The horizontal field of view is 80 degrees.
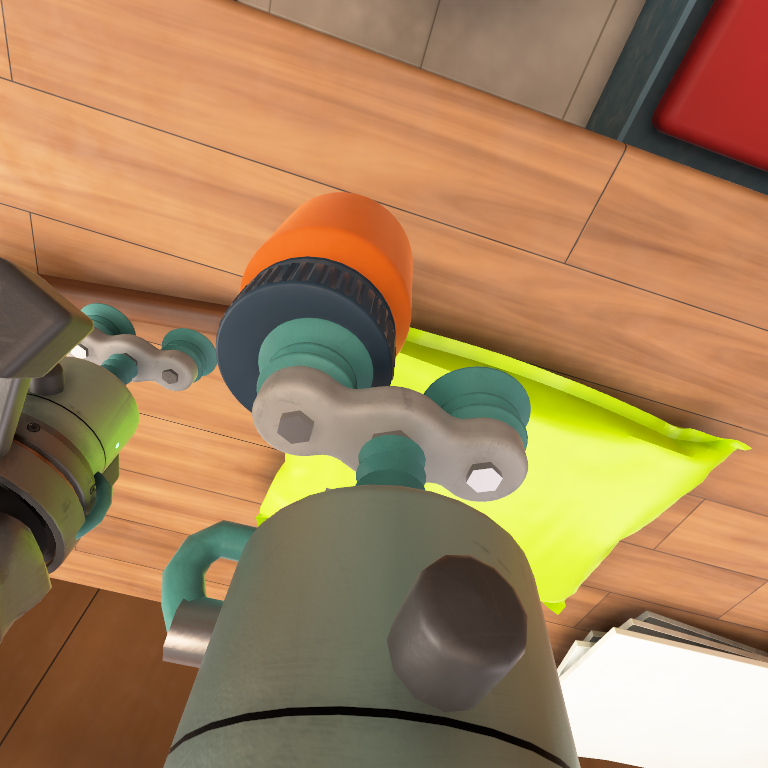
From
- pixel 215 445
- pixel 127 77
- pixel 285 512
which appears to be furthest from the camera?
pixel 215 445

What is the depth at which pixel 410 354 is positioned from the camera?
18.36 inches

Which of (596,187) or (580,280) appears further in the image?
(580,280)

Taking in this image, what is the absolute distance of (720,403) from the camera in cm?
55.3

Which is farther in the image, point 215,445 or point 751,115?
point 751,115

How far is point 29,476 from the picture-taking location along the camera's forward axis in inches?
5.93

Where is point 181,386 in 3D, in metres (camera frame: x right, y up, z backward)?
(-0.113, -0.001, -0.255)

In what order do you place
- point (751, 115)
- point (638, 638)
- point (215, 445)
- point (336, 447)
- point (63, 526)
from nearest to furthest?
point (336, 447)
point (63, 526)
point (215, 445)
point (638, 638)
point (751, 115)

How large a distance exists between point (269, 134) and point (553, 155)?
0.26m

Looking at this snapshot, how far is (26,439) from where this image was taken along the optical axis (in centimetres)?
15.9

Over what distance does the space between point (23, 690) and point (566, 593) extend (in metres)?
1.20

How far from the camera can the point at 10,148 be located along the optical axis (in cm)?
44.9

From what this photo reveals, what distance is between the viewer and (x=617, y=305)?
0.49m

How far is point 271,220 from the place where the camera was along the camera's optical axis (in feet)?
1.54

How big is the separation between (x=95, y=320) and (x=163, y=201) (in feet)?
0.90

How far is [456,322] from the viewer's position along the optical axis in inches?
20.40

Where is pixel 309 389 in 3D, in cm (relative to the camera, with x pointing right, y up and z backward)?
(-1.7, -0.1, -10.5)

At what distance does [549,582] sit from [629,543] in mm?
157

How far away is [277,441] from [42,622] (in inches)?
57.07

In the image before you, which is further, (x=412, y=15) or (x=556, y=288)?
(x=412, y=15)

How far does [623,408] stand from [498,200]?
27.5cm

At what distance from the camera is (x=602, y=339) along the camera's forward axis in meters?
0.52

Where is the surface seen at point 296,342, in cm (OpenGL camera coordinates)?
(-2.3, 1.1, -12.1)
